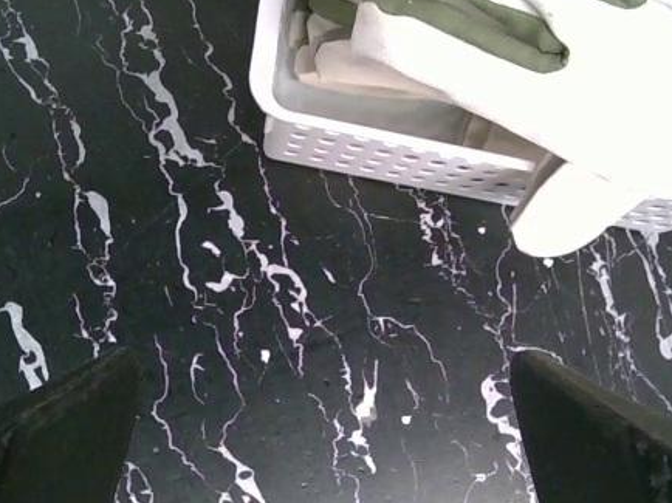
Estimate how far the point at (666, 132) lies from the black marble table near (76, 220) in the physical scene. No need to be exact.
29 centimeters
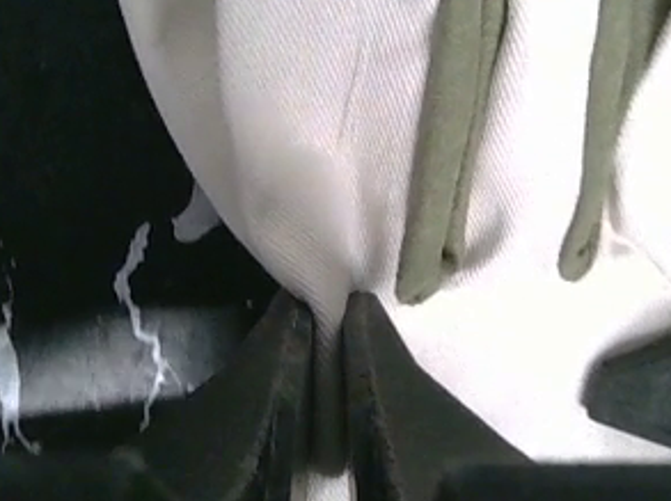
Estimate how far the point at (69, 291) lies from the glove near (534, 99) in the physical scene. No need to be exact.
8 centimeters
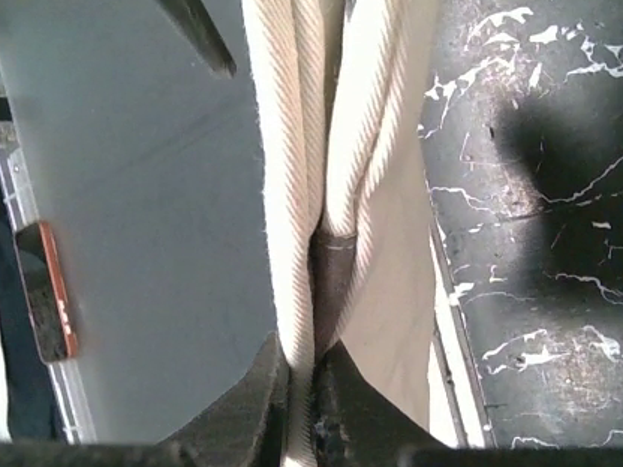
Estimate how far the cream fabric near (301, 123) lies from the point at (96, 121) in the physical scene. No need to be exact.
54 centimeters
